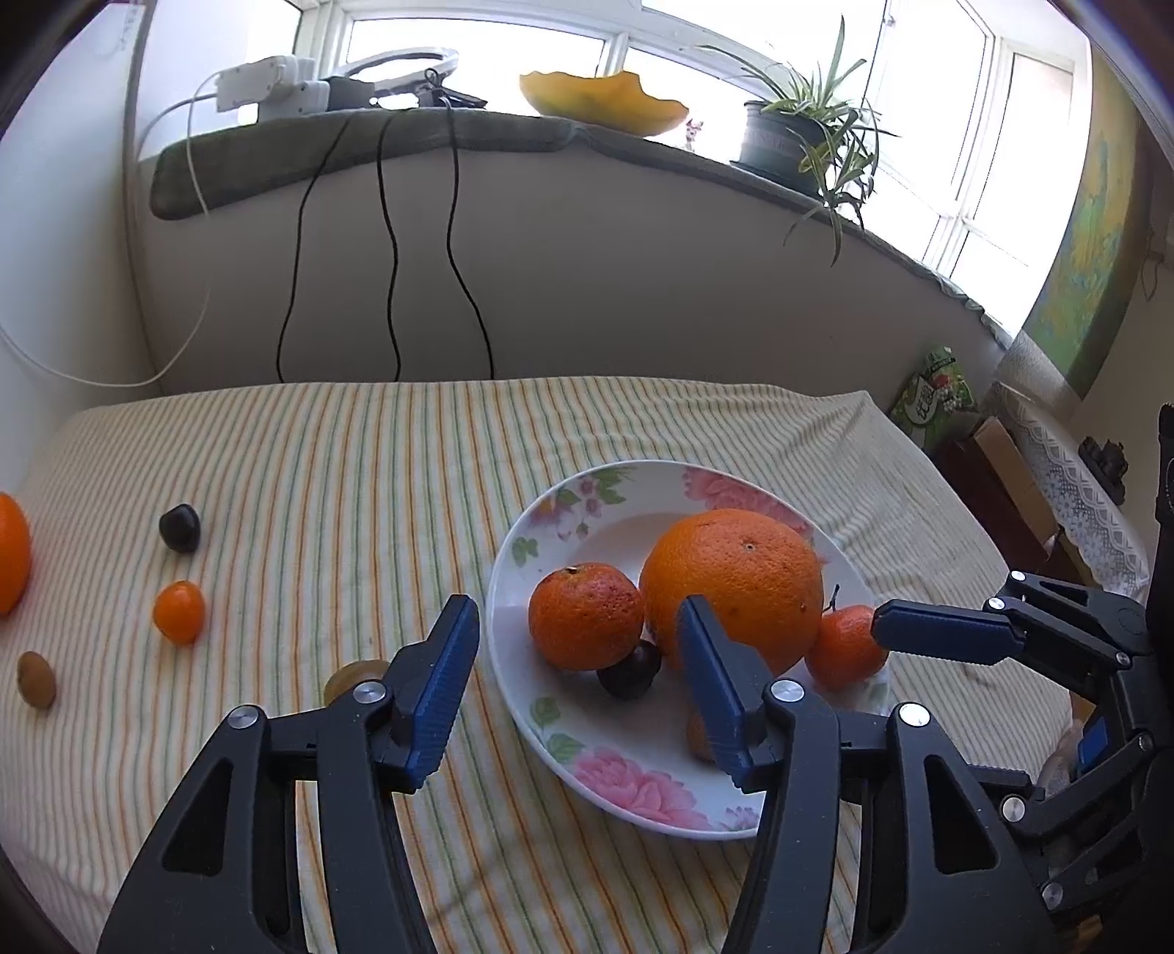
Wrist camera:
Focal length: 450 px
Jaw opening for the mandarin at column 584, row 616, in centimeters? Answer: About 3.7 centimeters across.
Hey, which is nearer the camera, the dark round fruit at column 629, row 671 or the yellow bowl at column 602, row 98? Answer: The dark round fruit, by the look of it.
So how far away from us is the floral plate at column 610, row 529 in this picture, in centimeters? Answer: About 20.8 centimeters from the camera.
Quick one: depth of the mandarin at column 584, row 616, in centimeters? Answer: 13.3 centimeters from the camera.
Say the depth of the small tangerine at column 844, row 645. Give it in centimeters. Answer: About 14.4 centimeters from the camera.
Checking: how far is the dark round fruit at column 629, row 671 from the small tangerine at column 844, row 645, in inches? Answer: Just about 3.3 inches.
